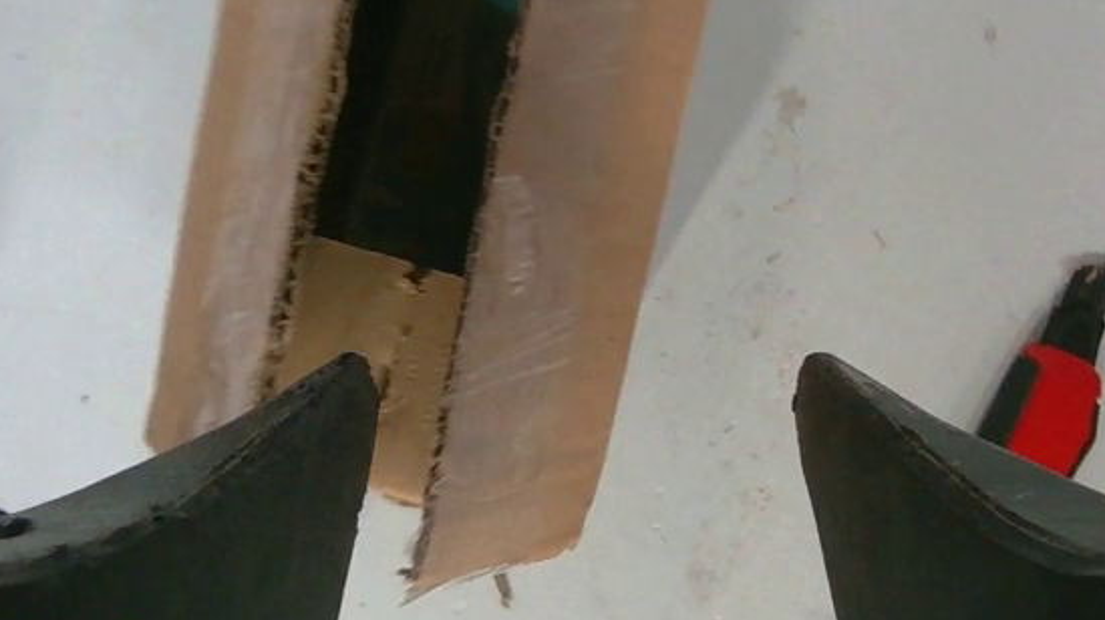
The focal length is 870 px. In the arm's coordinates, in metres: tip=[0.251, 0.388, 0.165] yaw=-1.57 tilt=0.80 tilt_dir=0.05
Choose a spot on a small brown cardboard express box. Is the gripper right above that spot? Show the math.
Small brown cardboard express box: pixel (494, 341)
Going straight down, the gripper lands at: (588, 354)
Gap right in the picture ~ -0.015 m
Gap up in the picture ~ 0.006 m
Picture right, in the arm's axes = (cos(yaw), sin(yaw)) = (cos(-1.57), sin(-1.57)) = (0.001, -1.000)
Picture up, in the arm's axes = (-sin(yaw), cos(yaw)) = (1.000, 0.001)
Move = gap right * picture right + gap up * picture up = -0.015 * (0.001, -1.000) + 0.006 * (1.000, 0.001) = (0.006, 0.015) m
Target = tip + move = (0.251, 0.388) + (0.006, 0.015) = (0.257, 0.403) m
Length of the move = sqrt(0.006**2 + 0.015**2) = 0.016 m
Lined up (within 0.02 m)? 0.016 < 0.02, so yes
